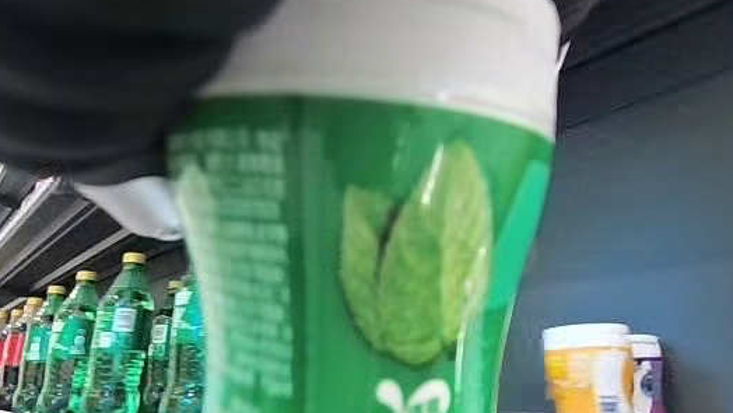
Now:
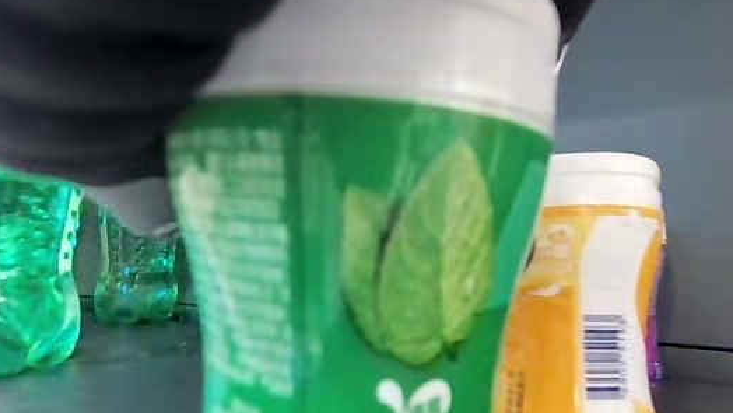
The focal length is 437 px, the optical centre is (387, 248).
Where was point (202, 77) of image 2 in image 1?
on the gripper
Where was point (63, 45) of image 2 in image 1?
on the gripper
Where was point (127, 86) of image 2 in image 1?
on the gripper
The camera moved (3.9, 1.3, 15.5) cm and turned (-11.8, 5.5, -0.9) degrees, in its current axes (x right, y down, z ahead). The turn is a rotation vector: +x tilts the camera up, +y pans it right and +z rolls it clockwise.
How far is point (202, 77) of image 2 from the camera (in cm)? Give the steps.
In image 1: it moves with the camera, so can't triangulate
Depth ≈ 5.1 cm
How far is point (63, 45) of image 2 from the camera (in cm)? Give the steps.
In image 1: it moves with the camera, so can't triangulate
Depth ≈ 4.7 cm
